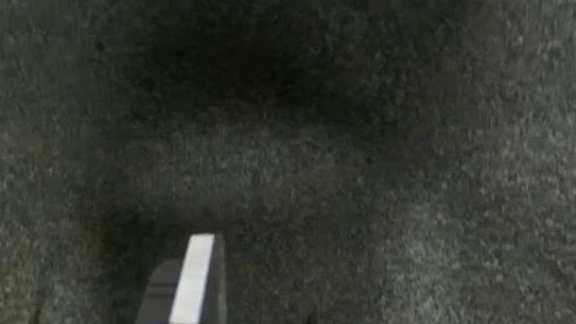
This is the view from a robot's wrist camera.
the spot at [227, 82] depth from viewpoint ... 1.22 m.
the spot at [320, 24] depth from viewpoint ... 1.19 m.
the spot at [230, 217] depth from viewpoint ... 1.26 m.
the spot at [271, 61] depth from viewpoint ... 1.20 m.
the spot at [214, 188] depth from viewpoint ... 1.25 m.
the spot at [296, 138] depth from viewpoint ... 1.22 m.
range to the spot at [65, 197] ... 1.28 m.
